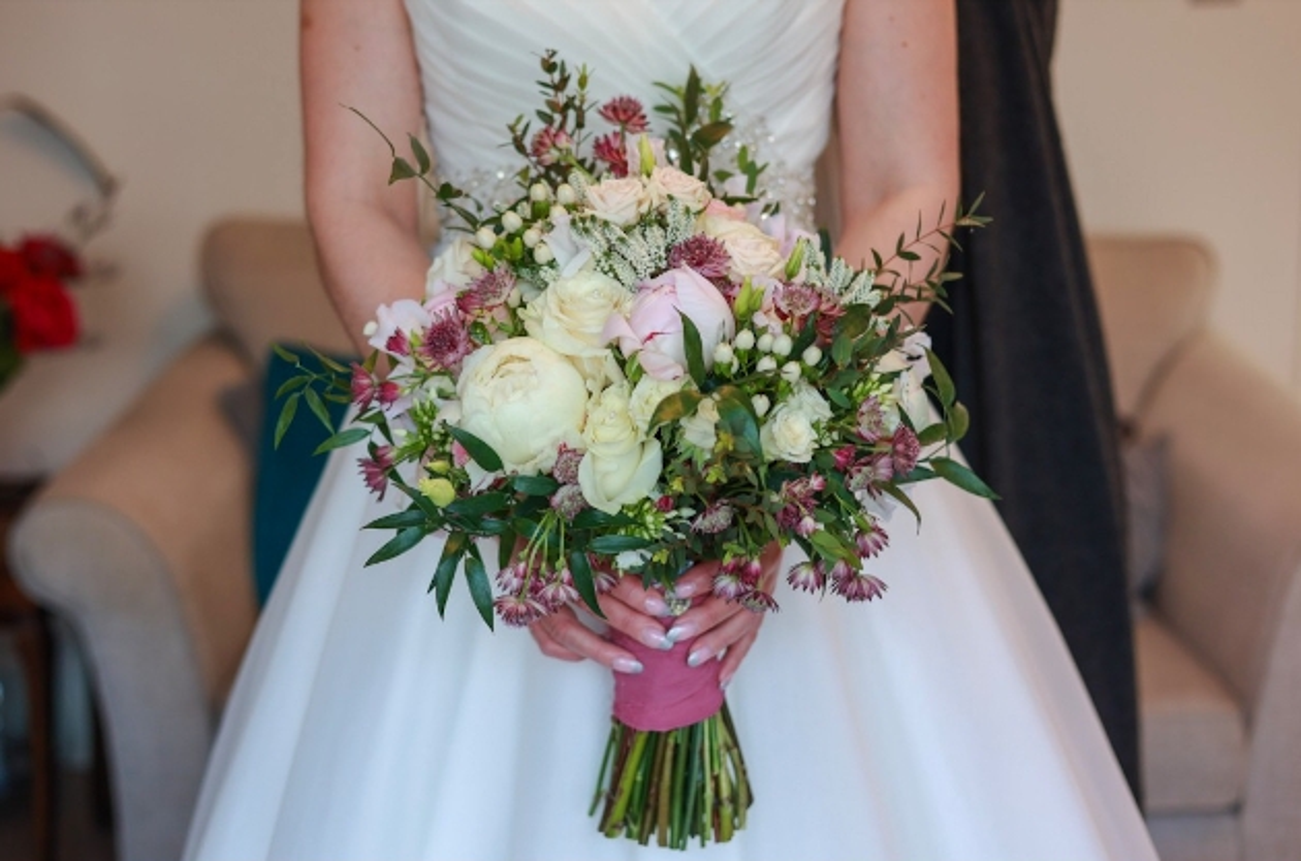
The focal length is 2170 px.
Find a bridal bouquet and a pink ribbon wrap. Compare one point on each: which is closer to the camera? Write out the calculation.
Bridal bouquet: at (645, 407), depth ≈ 110.5 cm
Pink ribbon wrap: at (665, 688), depth ≈ 125.4 cm
Depths: 110.5 < 125.4
Closer: bridal bouquet
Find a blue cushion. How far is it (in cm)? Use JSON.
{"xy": [286, 471], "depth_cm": 219.9}
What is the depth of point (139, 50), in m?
2.540
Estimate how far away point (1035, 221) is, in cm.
177.1
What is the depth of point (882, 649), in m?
1.384
